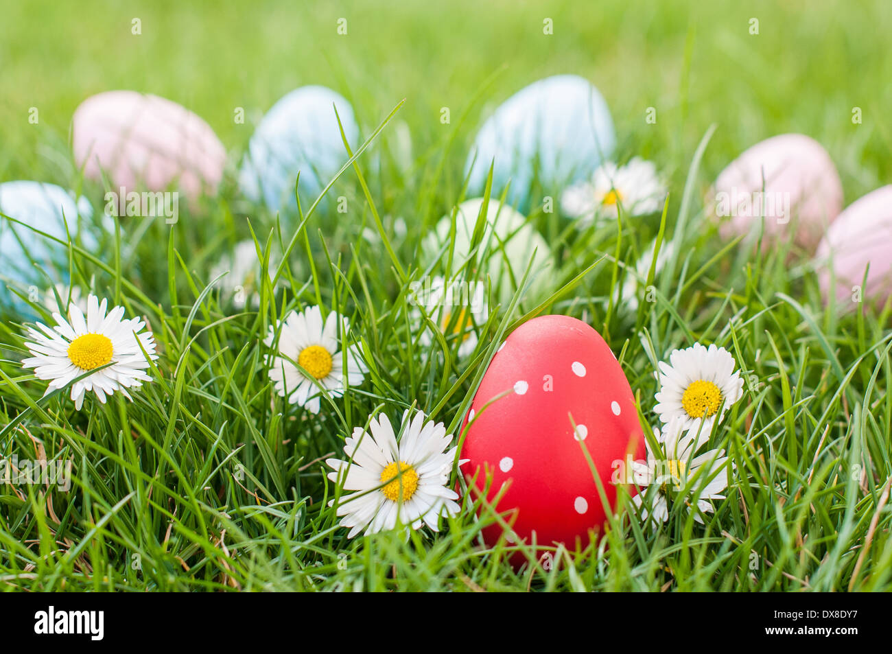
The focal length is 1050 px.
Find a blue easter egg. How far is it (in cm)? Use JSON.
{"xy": [543, 137], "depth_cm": 34.3}
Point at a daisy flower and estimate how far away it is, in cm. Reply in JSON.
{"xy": [91, 351], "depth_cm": 22.2}
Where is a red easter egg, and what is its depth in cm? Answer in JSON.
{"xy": [547, 431], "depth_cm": 21.6}
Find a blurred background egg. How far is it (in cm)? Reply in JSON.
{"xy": [145, 145], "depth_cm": 33.8}
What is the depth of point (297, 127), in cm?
34.3
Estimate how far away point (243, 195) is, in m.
0.341
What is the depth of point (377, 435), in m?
0.225
